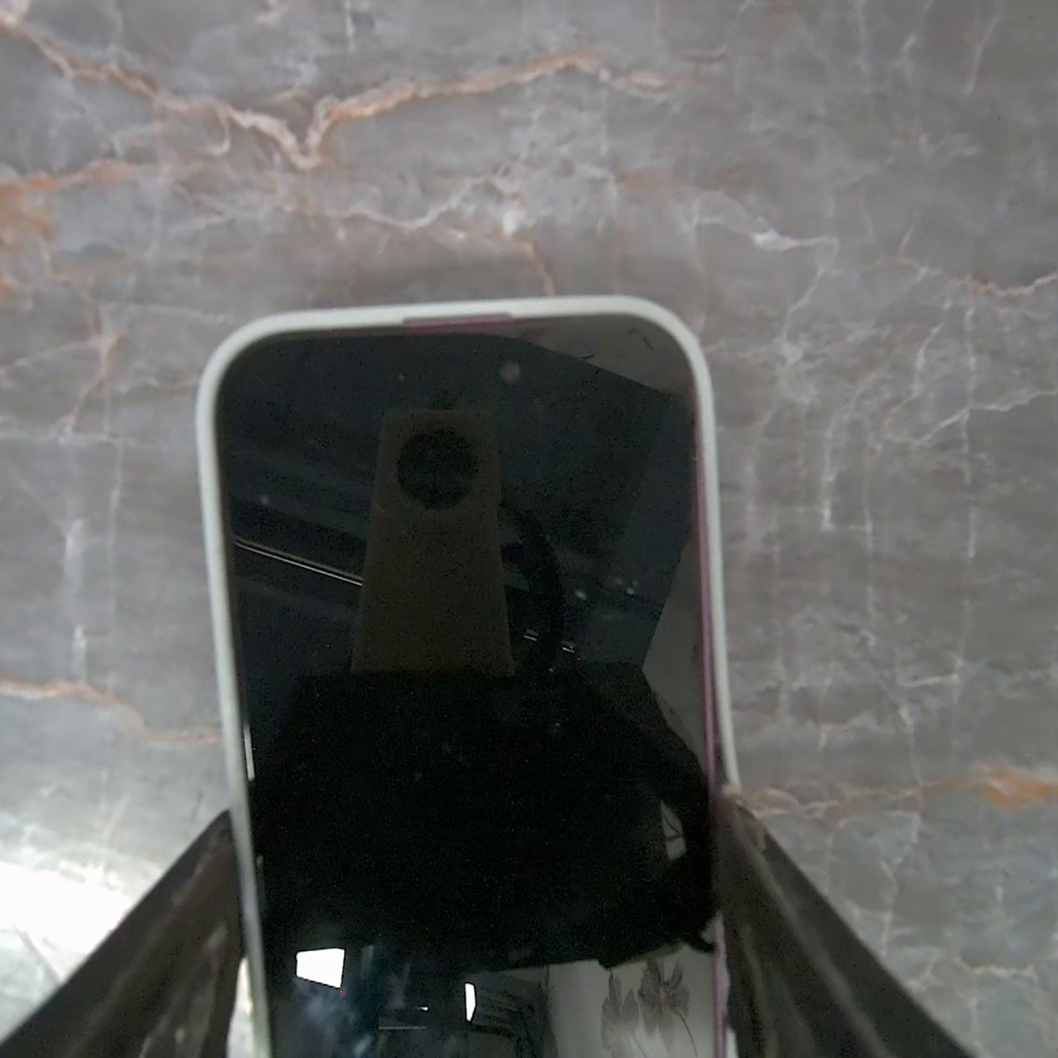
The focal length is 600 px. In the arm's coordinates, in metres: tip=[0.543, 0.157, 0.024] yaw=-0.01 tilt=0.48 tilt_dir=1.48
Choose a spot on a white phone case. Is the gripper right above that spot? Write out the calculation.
White phone case: pixel (309, 318)
Going straight down, the gripper lands at: (473, 849)
Error right in the picture: about -0.024 m
Error up in the picture: about 0.077 m
Picture right, in the arm's axes = (cos(yaw), sin(yaw)) = (cos(-0.01), sin(-0.01)) = (1.000, -0.010)
Picture up, in the arm's axes = (-sin(yaw), cos(yaw)) = (0.010, 1.000)
Move = error right * picture right + error up * picture up = -0.024 * (1.000, -0.010) + 0.077 * (0.010, 1.000) = (-0.023, 0.077) m
Target = tip + move = (0.543, 0.157) + (-0.023, 0.077) = (0.520, 0.234) m
Length of the move = sqrt((-0.023)^2 + 0.077^2) = 0.080 m
Lined up (within 0.02 m)? 0.080 >= 0.02, so no
